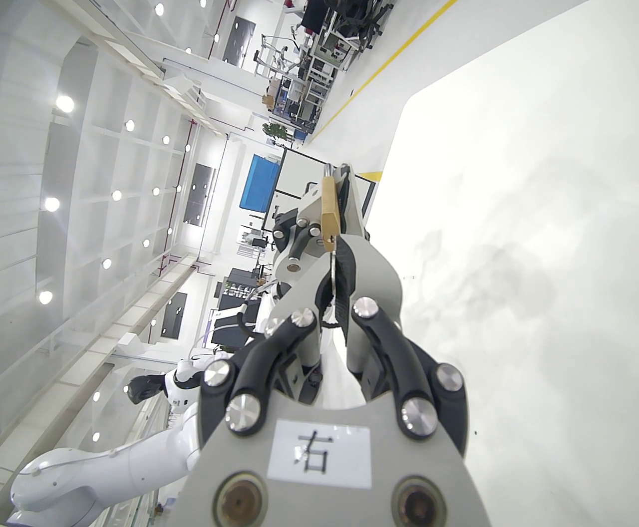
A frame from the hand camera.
Which of the spot at pixel (159, 128) and the spot at pixel (510, 417) is at the greater distance from the camera? The spot at pixel (159, 128) is the more distant one.
Which of the spot at pixel (586, 299) and the spot at pixel (498, 428) is at the greater distance from the camera? The spot at pixel (498, 428) is the more distant one.
What is the distance between the spot at pixel (586, 299) and the spot at pixel (134, 173), measured point to point? (Unit: meters) That's roughly 5.91 metres.
Let me know the depth of the spot at pixel (134, 173). (Unit: meters) 4.36 metres or so.
How far into the scene is the spot at pixel (130, 103), counting from the camera? (Unit: meters) Close to 3.86 metres.
So how far away from us is the spot at pixel (342, 102) in this picture? (Unit: meters) Maybe 4.04 metres.
